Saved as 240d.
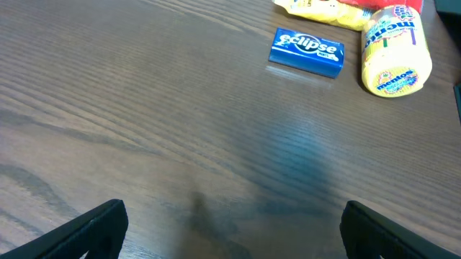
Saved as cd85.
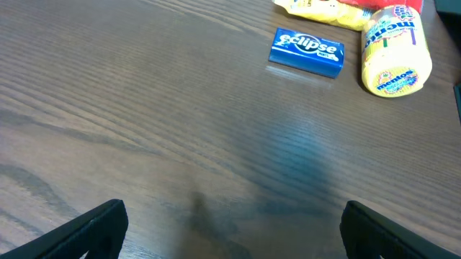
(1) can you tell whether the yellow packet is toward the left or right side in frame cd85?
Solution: right
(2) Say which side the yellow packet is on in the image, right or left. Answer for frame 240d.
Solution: right
